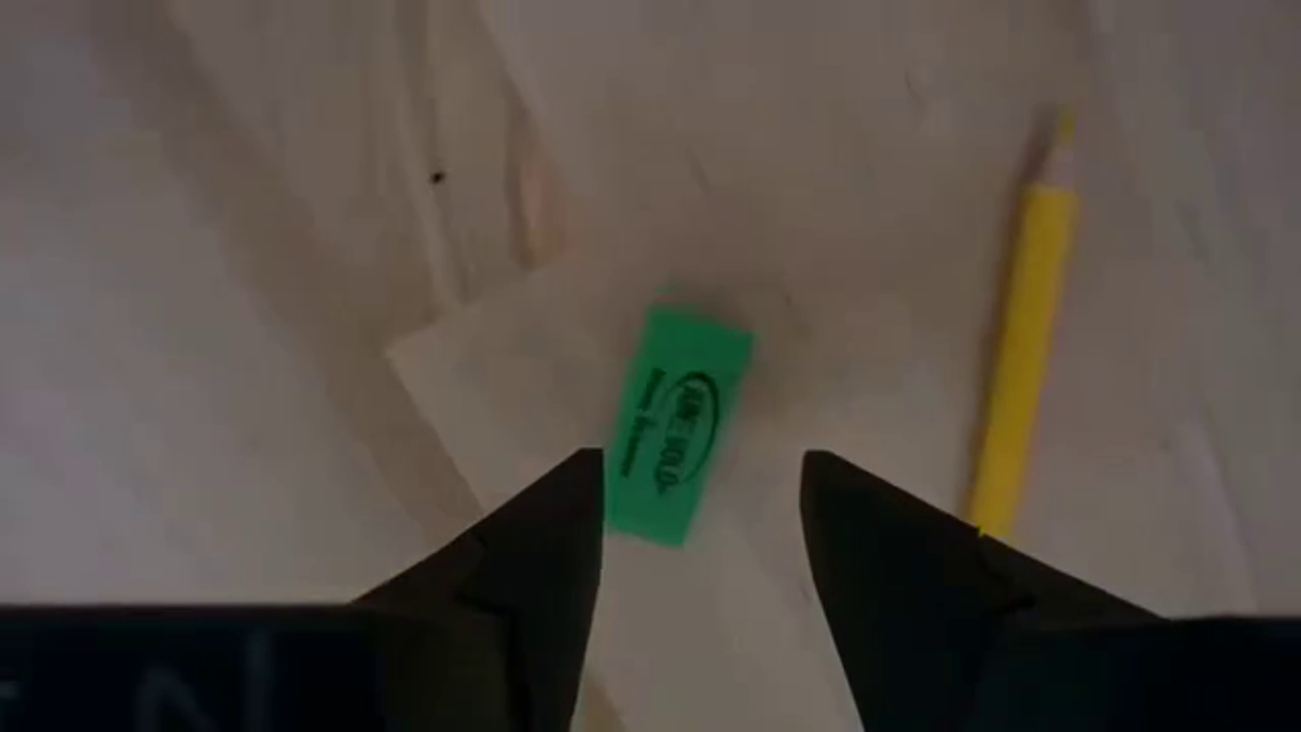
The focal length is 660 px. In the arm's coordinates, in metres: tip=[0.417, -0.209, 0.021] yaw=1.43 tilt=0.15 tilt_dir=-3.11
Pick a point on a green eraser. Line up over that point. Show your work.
Green eraser: at (682, 425)
Spot straight below the gripper: (710, 454)
Offset right in the picture ≈ -0.006 m
Offset up in the picture ≈ 0.005 m
Picture right, in the arm's axes = (cos(yaw), sin(yaw)) = (cos(1.43), sin(1.43)) = (0.140, 0.990)
Picture up, in the arm's axes = (-sin(yaw), cos(yaw)) = (-0.990, 0.140)
Move = offset right × picture right + offset up × picture up = -0.006 × (0.140, 0.990) + 0.005 × (-0.990, 0.140) = (-0.006, -0.005) m
New position = tip + move = (0.417, -0.209) + (-0.006, -0.005) = (0.411, -0.214) m
Length of the move = √((-0.006)² + (-0.005)²) = 0.008 m
Lined up to begin with (within 0.02 m)? 0.008 < 0.02, so yes
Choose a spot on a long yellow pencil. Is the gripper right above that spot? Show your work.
Long yellow pencil: at (1021, 336)
Spot straight below the gripper: (710, 454)
Offset right in the picture ≈ 0.057 m
Offset up in the picture ≈ 0.022 m
Picture right, in the arm's axes = (cos(yaw), sin(yaw)) = (cos(1.43), sin(1.43)) = (0.140, 0.990)
Picture up, in the arm's axes = (-sin(yaw), cos(yaw)) = (-0.990, 0.140)
Move = offset right × picture right + offset up × picture up = 0.057 × (0.140, 0.990) + 0.022 × (-0.990, 0.140) = (-0.014, 0.060) m
New position = tip + move = (0.417, -0.209) + (-0.014, 0.060) = (0.403, -0.149) m
Length of the move = √((-0.014)² + 0.060²) = 0.062 m
Lined up (within 0.02 m)? 0.062 ≥ 0.02, so no
